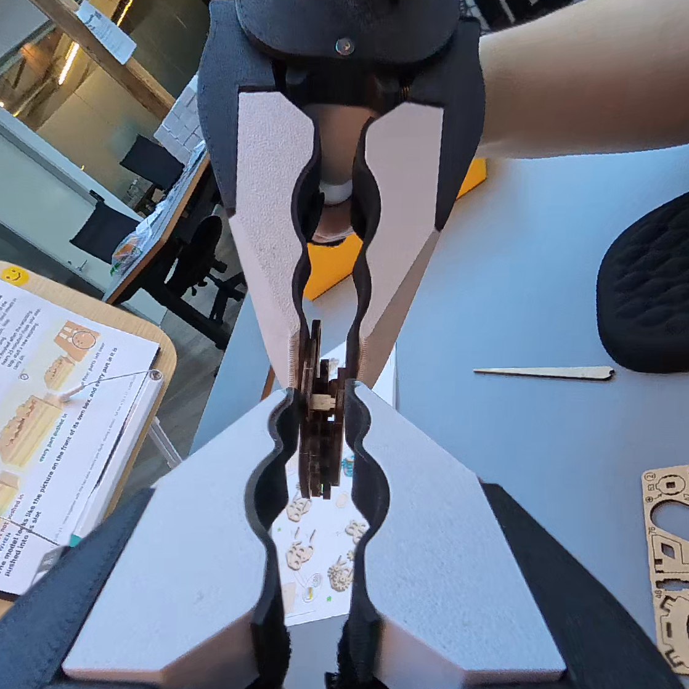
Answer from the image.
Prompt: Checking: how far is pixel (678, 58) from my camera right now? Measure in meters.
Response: Its depth is about 0.302 meters.

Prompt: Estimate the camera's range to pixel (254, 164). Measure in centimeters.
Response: 16.9 centimeters or so.

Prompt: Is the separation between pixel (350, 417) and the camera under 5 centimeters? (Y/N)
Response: N

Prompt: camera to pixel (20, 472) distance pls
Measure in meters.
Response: 0.417 meters from the camera.

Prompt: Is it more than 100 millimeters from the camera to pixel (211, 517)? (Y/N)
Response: N

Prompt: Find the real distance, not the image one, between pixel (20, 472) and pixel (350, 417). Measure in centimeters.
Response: My estimate is 42.6 centimeters.

